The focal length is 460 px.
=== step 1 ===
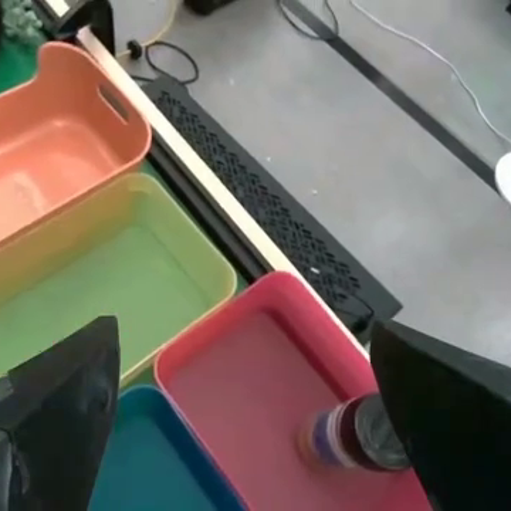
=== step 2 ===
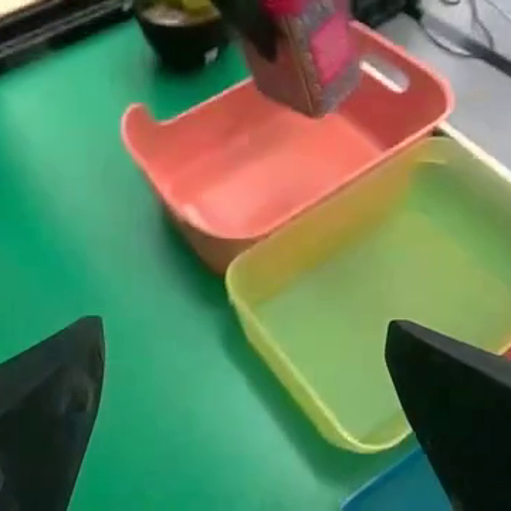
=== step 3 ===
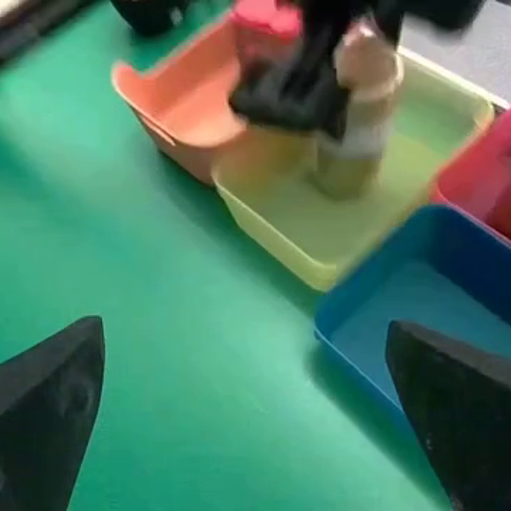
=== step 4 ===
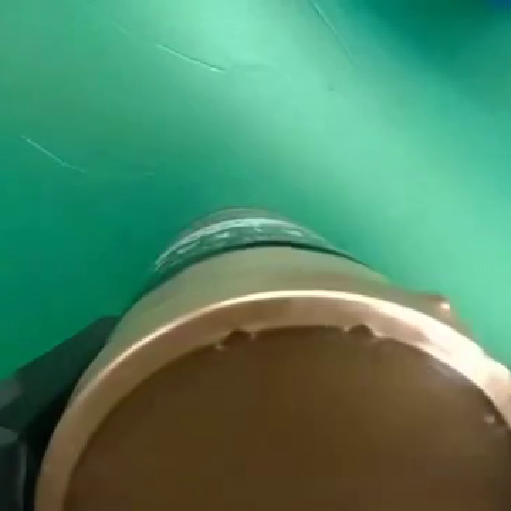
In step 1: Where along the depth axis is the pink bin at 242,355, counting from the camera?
37.5 centimetres

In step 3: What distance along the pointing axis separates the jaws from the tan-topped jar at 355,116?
23.3 centimetres

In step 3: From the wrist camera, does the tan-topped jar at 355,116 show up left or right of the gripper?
right

